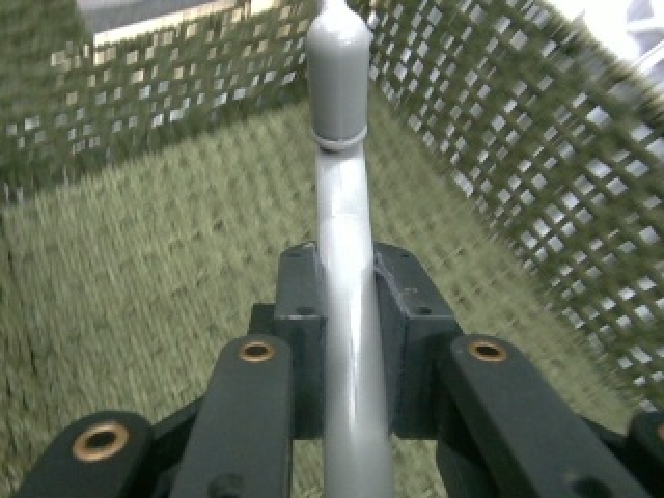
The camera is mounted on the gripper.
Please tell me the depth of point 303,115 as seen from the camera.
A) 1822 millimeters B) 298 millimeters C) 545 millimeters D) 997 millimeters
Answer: B
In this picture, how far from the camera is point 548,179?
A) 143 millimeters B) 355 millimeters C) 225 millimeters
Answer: C
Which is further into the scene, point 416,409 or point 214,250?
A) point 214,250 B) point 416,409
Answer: A
